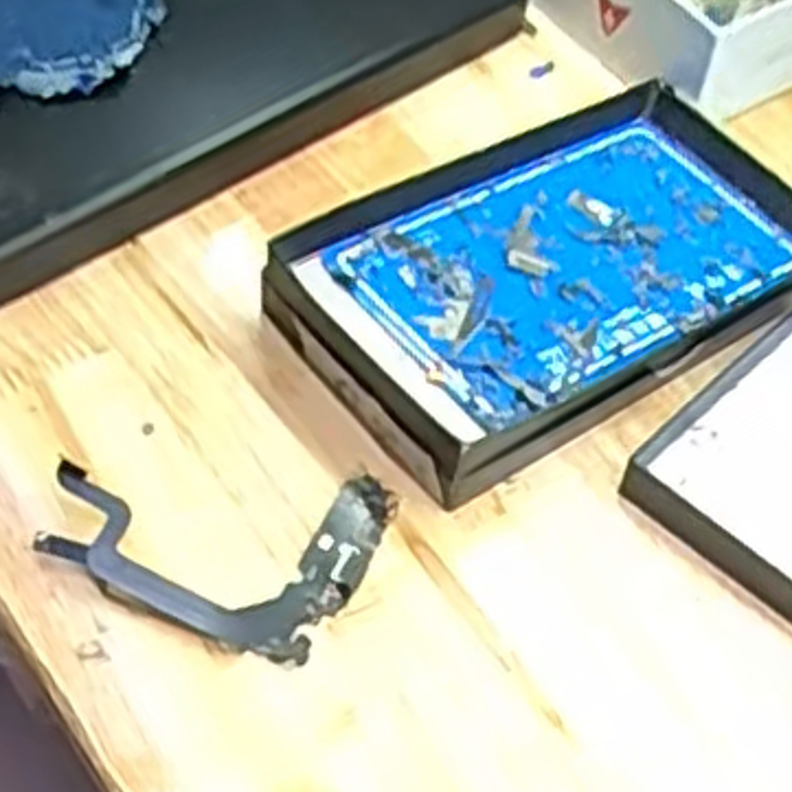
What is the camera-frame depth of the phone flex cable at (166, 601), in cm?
38.2
